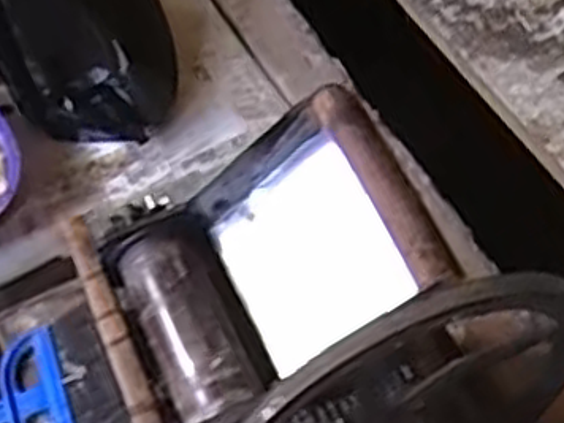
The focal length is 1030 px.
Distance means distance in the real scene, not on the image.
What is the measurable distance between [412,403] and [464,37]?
61.1 cm

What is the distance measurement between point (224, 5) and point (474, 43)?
31.2 cm

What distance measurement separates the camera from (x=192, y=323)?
704mm

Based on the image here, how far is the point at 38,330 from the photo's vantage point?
0.959m

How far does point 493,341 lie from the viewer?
649 millimetres

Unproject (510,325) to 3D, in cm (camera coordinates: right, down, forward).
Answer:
(14.3, 7.1, 64.7)

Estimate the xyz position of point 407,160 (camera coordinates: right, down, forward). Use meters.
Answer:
(0.131, -0.053, 1.078)

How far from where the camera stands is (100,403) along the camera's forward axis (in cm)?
90.0

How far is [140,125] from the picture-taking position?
3.650 feet

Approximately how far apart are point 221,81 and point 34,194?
0.247 m

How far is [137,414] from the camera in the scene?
0.676 metres

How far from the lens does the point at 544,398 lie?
0.740 meters

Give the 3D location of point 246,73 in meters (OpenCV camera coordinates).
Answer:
(-0.041, -0.160, 1.199)

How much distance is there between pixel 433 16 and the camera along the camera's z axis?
46.43 inches

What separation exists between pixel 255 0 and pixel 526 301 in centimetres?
75.9

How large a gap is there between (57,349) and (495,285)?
0.493m

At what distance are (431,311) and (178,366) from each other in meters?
0.201

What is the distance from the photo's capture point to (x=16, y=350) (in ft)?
3.127
